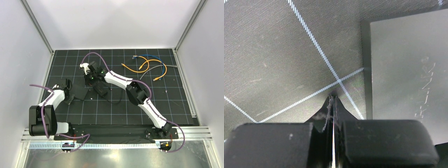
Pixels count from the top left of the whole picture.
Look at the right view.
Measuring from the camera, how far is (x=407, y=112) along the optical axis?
14.1cm

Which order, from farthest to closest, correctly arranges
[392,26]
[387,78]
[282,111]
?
[282,111], [387,78], [392,26]

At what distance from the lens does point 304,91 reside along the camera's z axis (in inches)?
5.69

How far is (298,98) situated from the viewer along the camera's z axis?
0.148 meters

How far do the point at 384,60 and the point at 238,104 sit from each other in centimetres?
15.1

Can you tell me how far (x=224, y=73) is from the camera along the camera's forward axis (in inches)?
4.95

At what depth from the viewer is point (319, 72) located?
0.135 meters

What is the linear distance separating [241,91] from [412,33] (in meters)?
0.162

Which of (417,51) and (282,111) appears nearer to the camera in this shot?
(417,51)

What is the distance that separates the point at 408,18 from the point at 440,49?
1.57 inches

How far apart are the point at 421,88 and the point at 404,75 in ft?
0.082

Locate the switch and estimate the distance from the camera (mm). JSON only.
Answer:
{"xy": [406, 70], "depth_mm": 116}

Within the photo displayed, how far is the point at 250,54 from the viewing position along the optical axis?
0.394 ft

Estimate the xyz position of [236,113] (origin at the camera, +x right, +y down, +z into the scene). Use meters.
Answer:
(-0.109, 0.032, 0.149)

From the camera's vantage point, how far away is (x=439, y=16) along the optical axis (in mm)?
97

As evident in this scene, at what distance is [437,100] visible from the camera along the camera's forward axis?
136mm

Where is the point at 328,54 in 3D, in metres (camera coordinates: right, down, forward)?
(-0.008, -0.028, 0.128)

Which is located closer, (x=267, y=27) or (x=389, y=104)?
(x=267, y=27)
